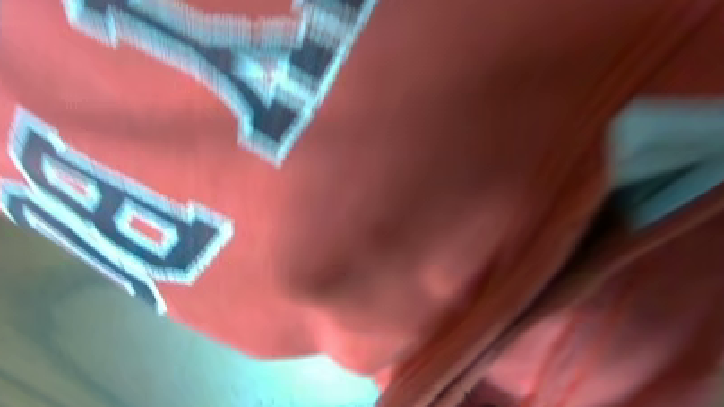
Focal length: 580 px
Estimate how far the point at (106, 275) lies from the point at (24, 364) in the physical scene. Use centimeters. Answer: Roughly 5.8 centimeters
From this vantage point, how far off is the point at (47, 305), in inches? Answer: Roughly 7.1 inches
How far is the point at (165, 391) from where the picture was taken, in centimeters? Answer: Roughly 18.0 centimeters
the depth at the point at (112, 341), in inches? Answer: Roughly 7.0 inches
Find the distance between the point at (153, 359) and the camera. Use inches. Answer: Roughly 7.0 inches
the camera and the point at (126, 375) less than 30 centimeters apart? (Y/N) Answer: Y
